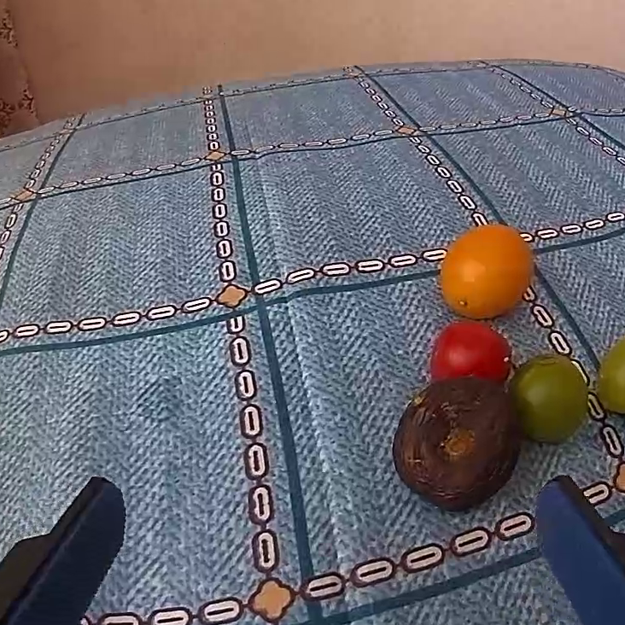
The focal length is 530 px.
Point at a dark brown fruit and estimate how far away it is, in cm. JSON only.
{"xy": [458, 439], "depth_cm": 15.0}
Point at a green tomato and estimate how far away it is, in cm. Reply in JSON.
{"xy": [547, 388], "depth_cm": 15.8}
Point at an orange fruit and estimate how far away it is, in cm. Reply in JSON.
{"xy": [486, 269], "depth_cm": 19.3}
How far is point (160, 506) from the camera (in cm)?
16.0
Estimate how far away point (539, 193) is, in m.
0.268
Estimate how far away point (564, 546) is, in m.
0.095
